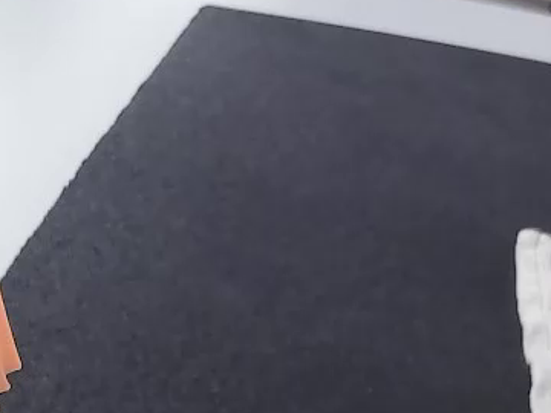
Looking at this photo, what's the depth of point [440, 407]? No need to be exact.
39cm or so.
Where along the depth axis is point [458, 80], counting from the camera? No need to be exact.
Depth: 79cm.
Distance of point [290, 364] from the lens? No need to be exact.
41cm, roughly.
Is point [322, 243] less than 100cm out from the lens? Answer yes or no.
Yes.
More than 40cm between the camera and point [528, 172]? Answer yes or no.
Yes.
